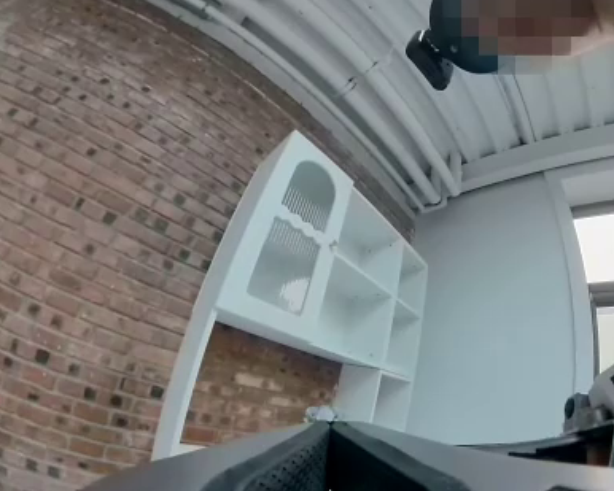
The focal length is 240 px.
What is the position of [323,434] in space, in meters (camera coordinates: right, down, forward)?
(0.006, 0.082, 0.083)

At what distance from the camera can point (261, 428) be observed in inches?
30.23

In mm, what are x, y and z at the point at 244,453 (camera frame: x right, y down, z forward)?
(-25, 74, 66)

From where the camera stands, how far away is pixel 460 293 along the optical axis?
52.78 inches

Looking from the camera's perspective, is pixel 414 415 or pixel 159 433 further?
pixel 414 415

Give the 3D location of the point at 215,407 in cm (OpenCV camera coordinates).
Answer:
(-34.1, 55.8, 70.0)

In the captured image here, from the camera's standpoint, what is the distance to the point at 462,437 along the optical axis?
84.0cm

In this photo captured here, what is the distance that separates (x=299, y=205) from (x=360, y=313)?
605 millimetres

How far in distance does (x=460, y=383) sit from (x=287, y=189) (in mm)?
1326

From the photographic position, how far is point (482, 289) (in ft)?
4.06

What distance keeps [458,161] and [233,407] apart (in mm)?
2139

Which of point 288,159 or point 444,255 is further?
point 444,255

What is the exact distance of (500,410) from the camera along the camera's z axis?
2.599 ft

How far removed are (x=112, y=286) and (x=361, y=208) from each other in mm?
981

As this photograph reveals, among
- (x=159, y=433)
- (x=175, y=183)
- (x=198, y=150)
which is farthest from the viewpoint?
(x=198, y=150)

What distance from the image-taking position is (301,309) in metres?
0.67

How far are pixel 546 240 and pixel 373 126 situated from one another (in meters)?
1.24

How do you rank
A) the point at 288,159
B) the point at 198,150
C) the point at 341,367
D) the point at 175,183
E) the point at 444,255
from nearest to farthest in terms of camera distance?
the point at 288,159 < the point at 175,183 < the point at 198,150 < the point at 341,367 < the point at 444,255

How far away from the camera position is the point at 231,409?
730 millimetres

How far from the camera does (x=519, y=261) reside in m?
1.15

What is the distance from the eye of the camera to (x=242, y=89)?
1166mm

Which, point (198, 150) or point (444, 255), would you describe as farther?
point (444, 255)

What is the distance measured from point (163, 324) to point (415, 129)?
1534 mm
